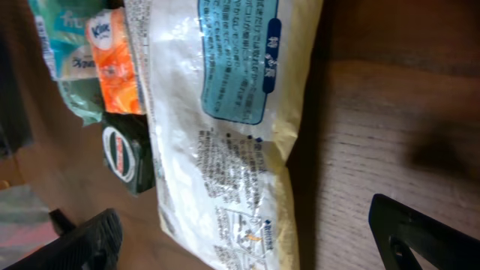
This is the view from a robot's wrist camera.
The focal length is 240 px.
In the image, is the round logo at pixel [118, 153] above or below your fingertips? Above
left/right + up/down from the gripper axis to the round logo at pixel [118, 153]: 4.5 inches left, then 1.6 inches down
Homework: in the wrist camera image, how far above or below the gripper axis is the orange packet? 2.5 inches up
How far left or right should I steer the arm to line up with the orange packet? 3.7 inches left
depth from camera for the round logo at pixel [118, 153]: Roughly 9.1 inches
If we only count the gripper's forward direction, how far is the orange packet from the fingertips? Roughly 4.4 inches
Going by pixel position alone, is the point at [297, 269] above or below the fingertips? Below
